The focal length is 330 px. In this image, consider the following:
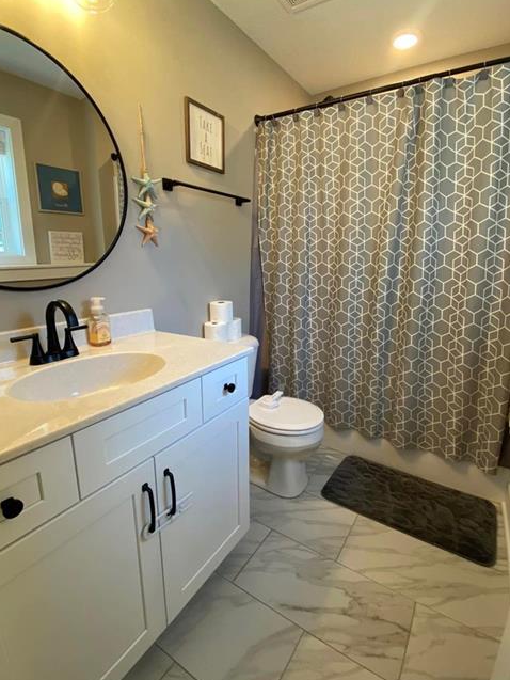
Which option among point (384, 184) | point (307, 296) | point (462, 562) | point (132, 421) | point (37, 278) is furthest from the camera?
point (307, 296)

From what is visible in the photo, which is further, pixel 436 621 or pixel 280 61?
pixel 280 61

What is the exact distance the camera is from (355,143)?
1741 millimetres

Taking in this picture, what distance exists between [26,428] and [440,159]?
1921 mm

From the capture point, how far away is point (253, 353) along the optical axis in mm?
1969

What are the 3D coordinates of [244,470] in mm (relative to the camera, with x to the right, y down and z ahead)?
(-39, 504, 1315)

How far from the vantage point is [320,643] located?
112cm

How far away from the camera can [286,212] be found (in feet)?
6.62

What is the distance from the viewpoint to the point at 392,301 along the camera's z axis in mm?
1810

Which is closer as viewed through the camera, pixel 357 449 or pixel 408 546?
pixel 408 546

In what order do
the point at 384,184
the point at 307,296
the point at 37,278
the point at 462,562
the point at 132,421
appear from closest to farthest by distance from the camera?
the point at 132,421 < the point at 37,278 < the point at 462,562 < the point at 384,184 < the point at 307,296

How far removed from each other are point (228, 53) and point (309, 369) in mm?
1802

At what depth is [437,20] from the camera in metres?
1.59

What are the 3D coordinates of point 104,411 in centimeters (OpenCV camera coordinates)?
(-33, 16, 74)

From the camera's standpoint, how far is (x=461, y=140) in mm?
1509

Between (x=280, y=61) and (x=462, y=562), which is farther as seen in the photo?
(x=280, y=61)

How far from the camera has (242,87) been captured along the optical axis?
1.79m

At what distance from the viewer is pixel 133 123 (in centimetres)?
130

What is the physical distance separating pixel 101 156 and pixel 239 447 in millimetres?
1199

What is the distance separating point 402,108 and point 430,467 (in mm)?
1890

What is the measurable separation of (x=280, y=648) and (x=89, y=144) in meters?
1.82

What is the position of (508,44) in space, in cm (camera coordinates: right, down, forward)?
(141, -164, 178)

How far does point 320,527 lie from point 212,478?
74 centimetres
